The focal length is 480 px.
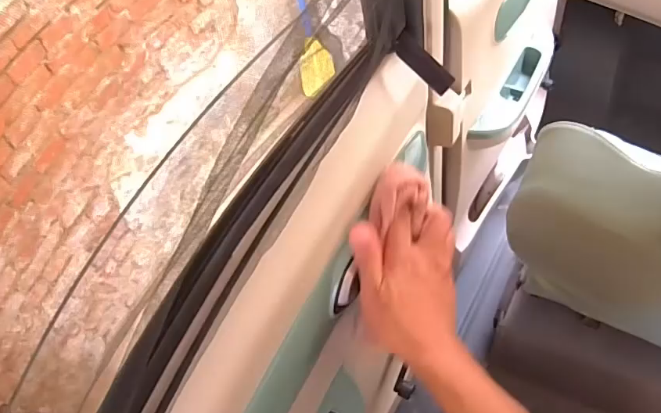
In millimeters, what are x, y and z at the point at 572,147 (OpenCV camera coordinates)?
(194, -52, 356)

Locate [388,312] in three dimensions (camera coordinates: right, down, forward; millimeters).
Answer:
(46, 85, 378)

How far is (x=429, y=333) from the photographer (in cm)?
36.7

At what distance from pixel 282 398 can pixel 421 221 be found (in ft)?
0.642

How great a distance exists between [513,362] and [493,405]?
0.523m

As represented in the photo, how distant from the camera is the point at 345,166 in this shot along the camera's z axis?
376 mm

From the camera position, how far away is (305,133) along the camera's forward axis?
0.370 meters

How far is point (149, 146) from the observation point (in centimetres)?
138.5

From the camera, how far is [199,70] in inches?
57.03

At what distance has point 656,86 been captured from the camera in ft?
3.682

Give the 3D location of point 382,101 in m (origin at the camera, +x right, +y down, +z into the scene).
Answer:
(0.042, -0.090, 0.406)

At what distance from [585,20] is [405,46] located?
0.947 m

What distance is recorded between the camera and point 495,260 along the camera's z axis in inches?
41.89

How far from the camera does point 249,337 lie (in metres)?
0.316

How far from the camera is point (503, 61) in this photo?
671 millimetres
